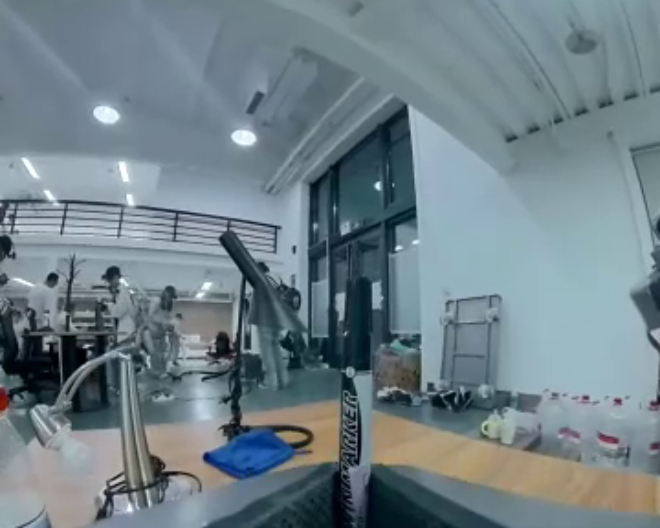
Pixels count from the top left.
> What's nearer the camera in this picture, the black marker or the spot at (417, 120)? Use a full sentence.
Of the black marker and the spot at (417, 120), the camera is closer to the black marker.
